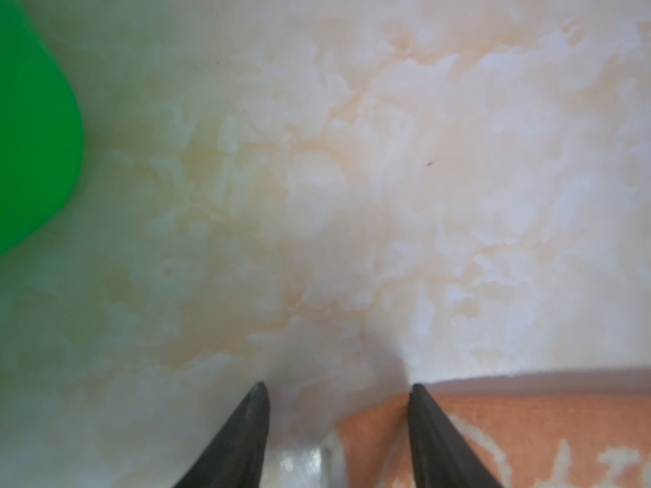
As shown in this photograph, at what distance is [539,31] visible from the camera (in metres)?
0.095

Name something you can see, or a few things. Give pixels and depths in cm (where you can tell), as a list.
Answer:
- green basket (7, 127)
- towel (569, 422): 9.6 cm

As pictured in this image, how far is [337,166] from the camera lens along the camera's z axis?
96 millimetres

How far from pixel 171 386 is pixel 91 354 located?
2.9cm

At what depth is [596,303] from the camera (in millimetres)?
97

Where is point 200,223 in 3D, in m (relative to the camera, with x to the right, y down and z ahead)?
(-0.043, -0.007, 0.096)

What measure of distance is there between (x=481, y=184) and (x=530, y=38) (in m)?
0.052

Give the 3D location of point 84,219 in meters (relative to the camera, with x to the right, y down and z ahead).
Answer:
(-0.081, -0.008, 0.096)

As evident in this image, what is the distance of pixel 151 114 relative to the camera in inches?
3.76

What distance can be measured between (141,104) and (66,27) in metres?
0.034

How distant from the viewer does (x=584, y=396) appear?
9.7 centimetres

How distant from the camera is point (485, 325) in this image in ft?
0.319

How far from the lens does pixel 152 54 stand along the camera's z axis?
95 mm

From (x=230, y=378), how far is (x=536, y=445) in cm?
11.2

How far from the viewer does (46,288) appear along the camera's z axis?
9.7cm
